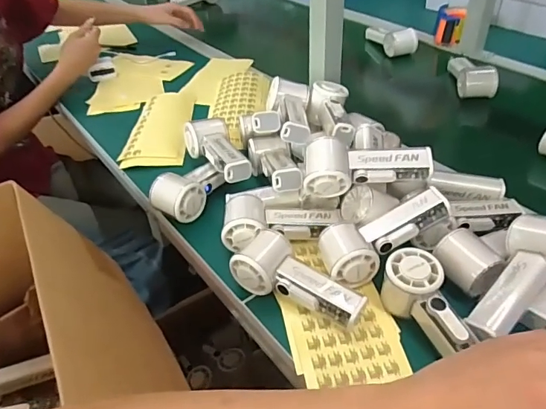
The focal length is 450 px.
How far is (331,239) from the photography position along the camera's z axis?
52.4 centimetres

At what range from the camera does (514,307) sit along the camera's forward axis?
44.7cm

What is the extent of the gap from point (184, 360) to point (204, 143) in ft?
1.511

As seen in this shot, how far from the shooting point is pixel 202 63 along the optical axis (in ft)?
3.475

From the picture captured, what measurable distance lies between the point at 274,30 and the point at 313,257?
2.074 meters

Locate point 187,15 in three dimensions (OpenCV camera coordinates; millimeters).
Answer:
(-213, -468, 1116)

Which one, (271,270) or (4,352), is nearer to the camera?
(271,270)

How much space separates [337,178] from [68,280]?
0.325 m

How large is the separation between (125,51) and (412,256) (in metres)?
0.981

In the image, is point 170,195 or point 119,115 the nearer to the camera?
point 170,195

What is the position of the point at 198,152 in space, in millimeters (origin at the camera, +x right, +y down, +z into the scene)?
(-116, -80, 696)

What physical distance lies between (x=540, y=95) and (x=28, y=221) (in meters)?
1.209

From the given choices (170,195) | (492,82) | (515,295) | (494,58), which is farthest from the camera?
(494,58)

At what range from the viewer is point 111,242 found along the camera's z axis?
1.017 meters

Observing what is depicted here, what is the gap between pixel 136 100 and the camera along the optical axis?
3.057 feet

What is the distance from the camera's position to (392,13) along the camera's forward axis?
1.584m

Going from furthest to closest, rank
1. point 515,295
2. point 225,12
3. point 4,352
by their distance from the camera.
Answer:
point 225,12 > point 4,352 > point 515,295

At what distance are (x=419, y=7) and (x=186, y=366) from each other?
1363mm

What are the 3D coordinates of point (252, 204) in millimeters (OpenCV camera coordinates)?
(-26, 0, 580)

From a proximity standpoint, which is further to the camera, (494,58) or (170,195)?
(494,58)

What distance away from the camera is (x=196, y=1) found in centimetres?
146.3

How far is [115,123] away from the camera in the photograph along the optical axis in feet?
3.032

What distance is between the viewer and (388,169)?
21.44 inches
